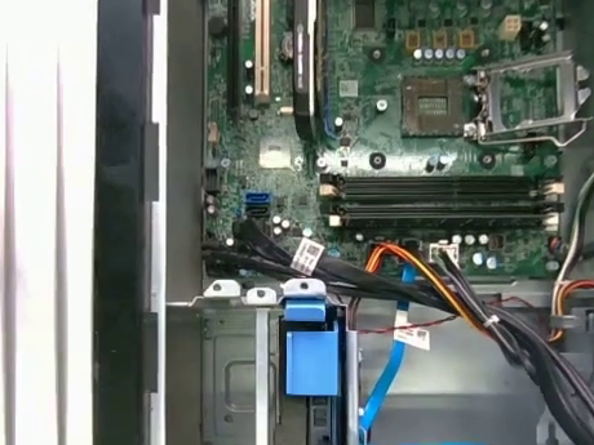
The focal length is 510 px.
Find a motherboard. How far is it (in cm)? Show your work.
Pixel: (372, 116)
Edge pixels: (207, 126), (555, 131)
Span in the image = √((555 − 207)² + (131 − 126)²) = 348 px
Actual span ≈ 23.2 cm
Depth = focal length × actual span ÷ span in the image = 510 × 23.2 ÷ 348 = 34.0 cm
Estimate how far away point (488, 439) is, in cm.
36.0
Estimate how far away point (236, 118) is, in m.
0.353
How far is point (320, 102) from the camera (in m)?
0.312
